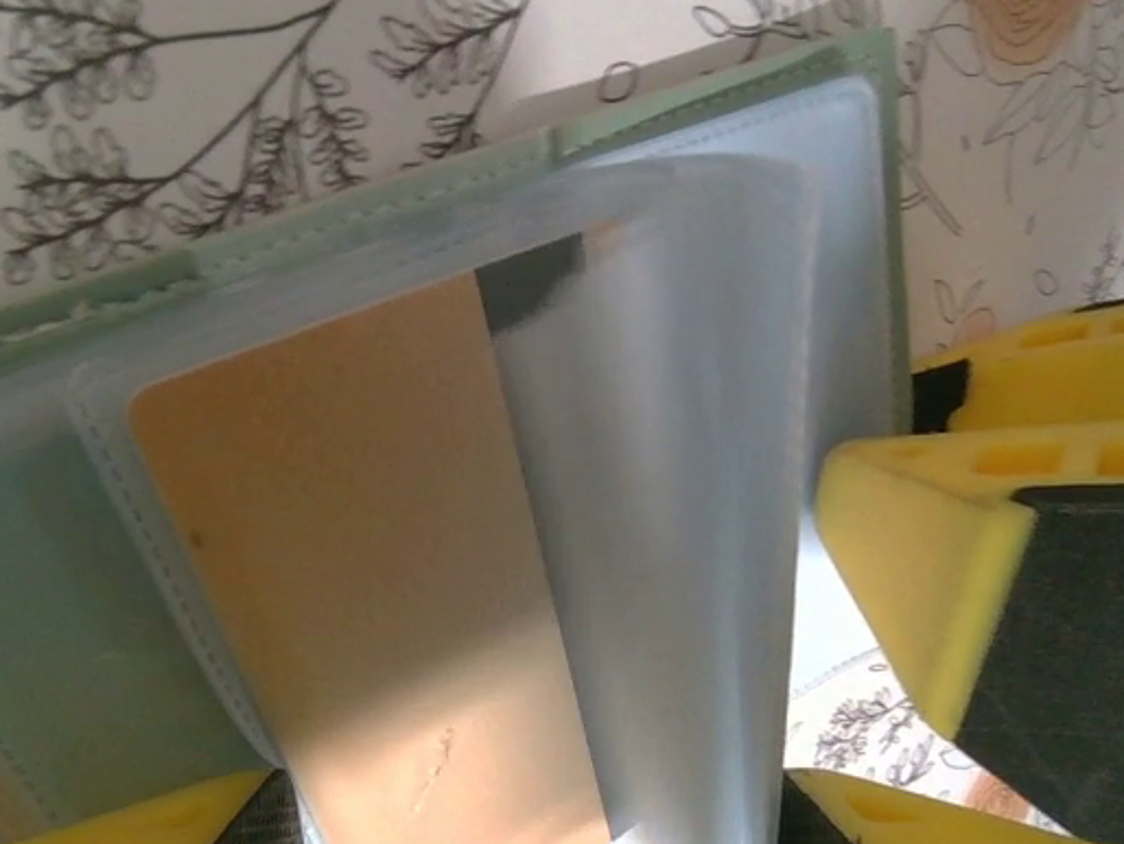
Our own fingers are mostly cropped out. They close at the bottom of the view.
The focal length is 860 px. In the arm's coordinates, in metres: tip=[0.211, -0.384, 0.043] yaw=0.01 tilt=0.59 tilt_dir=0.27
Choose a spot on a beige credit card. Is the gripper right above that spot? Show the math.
Beige credit card: pixel (377, 587)
Where the gripper would land: (437, 719)
Offset right in the picture ≈ -0.008 m
Offset up in the picture ≈ 0.021 m
Picture right, in the arm's axes = (cos(yaw), sin(yaw)) = (cos(0.01), sin(0.01)) = (1.000, 0.010)
Picture up, in the arm's axes = (-sin(yaw), cos(yaw)) = (-0.010, 1.000)
Move = offset right * picture right + offset up * picture up = -0.008 * (1.000, 0.010) + 0.021 * (-0.010, 1.000) = (-0.008, 0.021) m
New position = tip + move = (0.211, -0.384) + (-0.008, 0.021) = (0.203, -0.363) m
Distance to move = sqrt((-0.008)^2 + 0.021^2) = 0.022 m
Lined up (within 0.02 m)? 0.022 >= 0.02, so no
